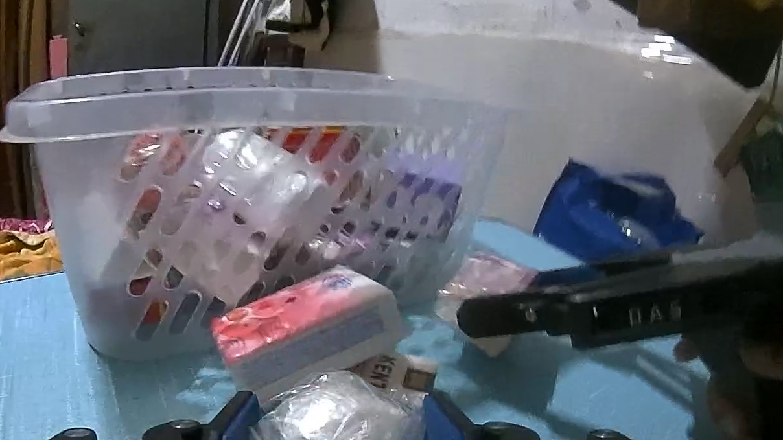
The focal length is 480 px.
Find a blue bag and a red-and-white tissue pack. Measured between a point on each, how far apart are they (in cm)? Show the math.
Blue bag: at (612, 215), depth ≈ 68.3 cm
Red-and-white tissue pack: at (306, 332), depth ≈ 18.8 cm
Gap across the image ≈ 47.6 cm
Depth gap = 68.3 − 18.8 = 49.5 cm
Total distance = √(gap across the image² + depth gap²) = √(47.6² + 49.5²) = 68.7 cm
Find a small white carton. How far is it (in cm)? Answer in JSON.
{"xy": [391, 370], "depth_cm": 20.8}
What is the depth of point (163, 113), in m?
0.159
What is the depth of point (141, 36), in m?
2.107
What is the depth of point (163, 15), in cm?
211.9
